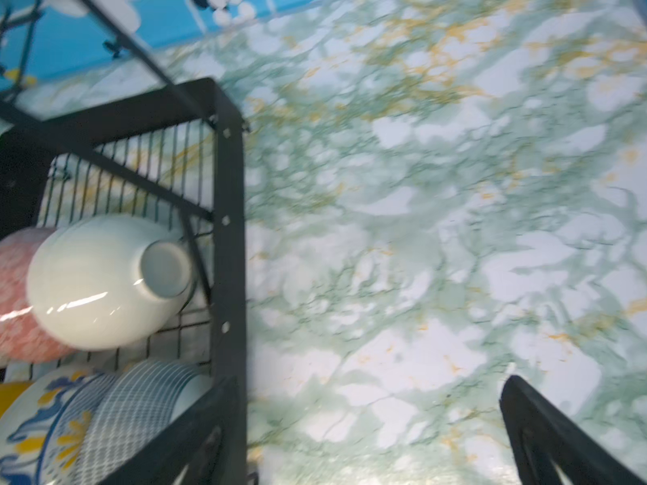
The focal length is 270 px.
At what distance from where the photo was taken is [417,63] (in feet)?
1.09

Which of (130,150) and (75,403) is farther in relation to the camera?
(130,150)

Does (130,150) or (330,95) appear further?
(130,150)

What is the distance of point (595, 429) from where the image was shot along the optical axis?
0.653 ft

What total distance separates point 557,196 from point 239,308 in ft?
1.11

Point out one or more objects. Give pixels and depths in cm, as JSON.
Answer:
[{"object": "cream-white bowl", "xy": [93, 280], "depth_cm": 23.6}, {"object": "dark navy bowl", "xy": [136, 403], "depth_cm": 20.8}]

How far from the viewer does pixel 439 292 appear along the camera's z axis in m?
0.26

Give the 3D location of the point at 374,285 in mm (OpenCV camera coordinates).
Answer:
(55, 42, 281)

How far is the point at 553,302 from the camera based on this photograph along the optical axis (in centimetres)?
22.8

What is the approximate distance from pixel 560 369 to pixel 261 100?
44.2cm

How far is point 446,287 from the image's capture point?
260mm

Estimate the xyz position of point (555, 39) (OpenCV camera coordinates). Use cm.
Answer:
(28.1, -23.2, 28.8)

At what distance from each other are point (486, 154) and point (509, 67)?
11.6 cm

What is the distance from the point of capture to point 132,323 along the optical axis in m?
0.26

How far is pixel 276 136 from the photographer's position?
1.182ft

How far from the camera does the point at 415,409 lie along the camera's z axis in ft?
0.80

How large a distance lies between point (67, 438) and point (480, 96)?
467mm

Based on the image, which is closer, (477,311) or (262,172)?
(477,311)
